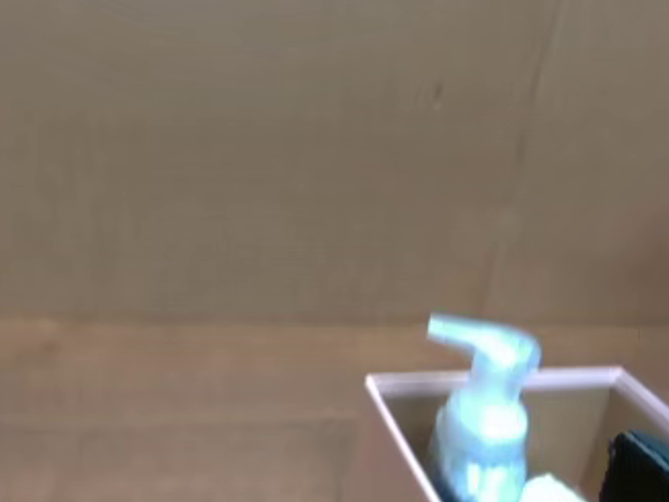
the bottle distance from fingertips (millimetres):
269
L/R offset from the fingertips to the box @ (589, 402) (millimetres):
right by 208
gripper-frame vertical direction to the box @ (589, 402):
down
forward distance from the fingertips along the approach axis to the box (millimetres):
280
